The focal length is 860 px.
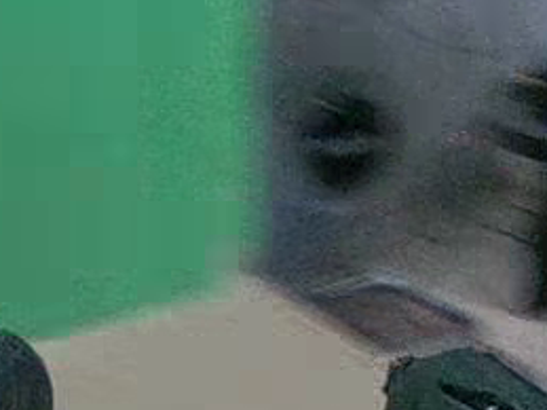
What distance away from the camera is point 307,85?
89.8 cm

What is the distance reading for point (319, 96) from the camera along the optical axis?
908 mm

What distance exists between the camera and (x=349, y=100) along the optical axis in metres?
0.929

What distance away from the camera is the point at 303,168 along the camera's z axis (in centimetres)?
91.7

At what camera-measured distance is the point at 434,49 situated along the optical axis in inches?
38.55
